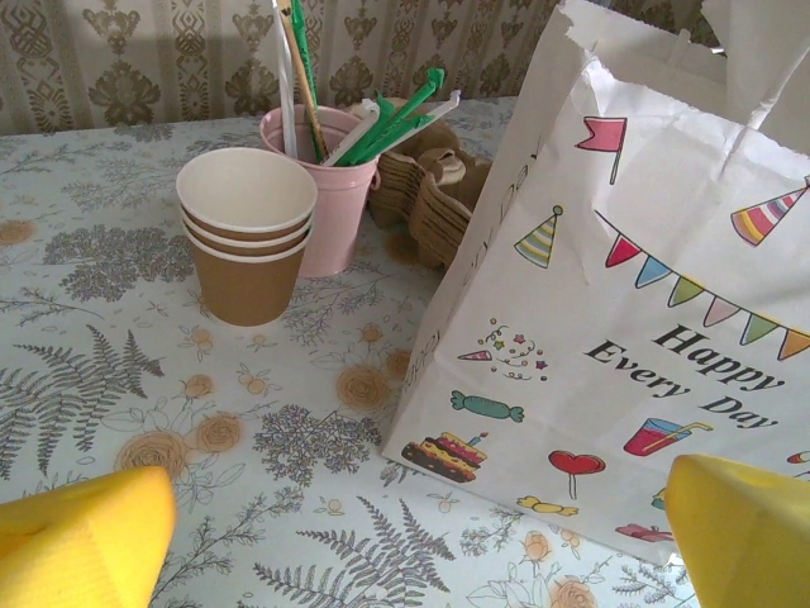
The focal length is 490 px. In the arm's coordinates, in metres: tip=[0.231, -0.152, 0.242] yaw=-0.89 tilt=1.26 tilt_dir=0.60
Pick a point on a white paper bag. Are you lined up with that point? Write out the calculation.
White paper bag: pixel (616, 322)
Where the gripper would land if lowered straight down: below the picture
Gap right in the picture ~ 0.095 m
Gap up in the picture ~ 0.098 m
Picture right, in the arm's axes = (cos(yaw), sin(yaw)) = (cos(-0.89), sin(-0.89)) = (0.629, -0.777)
Picture up, in the arm's axes = (-sin(yaw), cos(yaw)) = (0.777, 0.629)
Move = gap right * picture right + gap up * picture up = 0.095 * (0.629, -0.777) + 0.098 * (0.777, 0.629) = (0.136, -0.012) m
New position = tip + move = (0.231, -0.152) + (0.136, -0.012) = (0.367, -0.164) m
Distance to move = sqrt(0.136**2 + (-0.012)**2) = 0.137 m
Lined up (within 0.02 m)? 0.137 >= 0.02, so no
